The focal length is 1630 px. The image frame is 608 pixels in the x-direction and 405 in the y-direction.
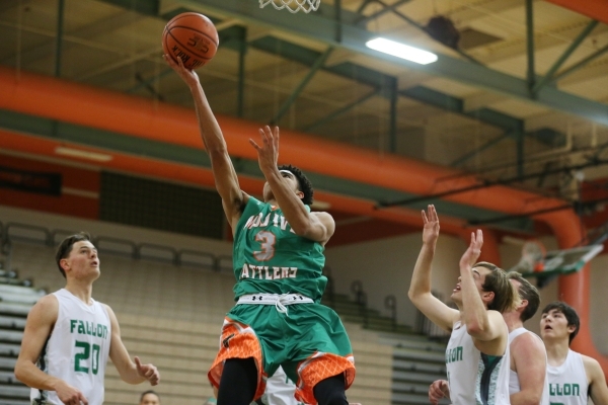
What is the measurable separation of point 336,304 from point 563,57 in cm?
1372

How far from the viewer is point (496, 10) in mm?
26319

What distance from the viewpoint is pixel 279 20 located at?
852 inches

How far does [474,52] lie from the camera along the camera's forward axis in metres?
29.5

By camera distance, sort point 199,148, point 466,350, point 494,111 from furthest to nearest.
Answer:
point 494,111, point 199,148, point 466,350

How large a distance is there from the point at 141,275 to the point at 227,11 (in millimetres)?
12983

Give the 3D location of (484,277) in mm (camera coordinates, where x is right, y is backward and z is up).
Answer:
(1089, -9834, -455)

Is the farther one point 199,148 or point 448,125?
point 448,125

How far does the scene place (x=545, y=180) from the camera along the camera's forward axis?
3855 centimetres

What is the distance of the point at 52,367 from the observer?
10.4 metres

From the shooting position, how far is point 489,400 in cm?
933

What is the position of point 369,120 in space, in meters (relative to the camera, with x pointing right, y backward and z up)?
(1.50, -37.53, 1.87)

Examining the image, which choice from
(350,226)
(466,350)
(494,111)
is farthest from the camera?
(350,226)

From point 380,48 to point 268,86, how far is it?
1173 cm

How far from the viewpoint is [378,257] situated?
132 ft

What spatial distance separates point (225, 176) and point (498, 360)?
1919 mm

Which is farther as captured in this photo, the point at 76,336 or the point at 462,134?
the point at 462,134

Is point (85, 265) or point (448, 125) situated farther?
point (448, 125)

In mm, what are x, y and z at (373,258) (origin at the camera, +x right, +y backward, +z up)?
(1715, -40337, -1389)

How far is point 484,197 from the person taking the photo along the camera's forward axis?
32.0 meters

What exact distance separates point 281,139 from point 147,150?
2.89 metres

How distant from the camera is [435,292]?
37499 millimetres

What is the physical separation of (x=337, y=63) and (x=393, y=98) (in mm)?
1813
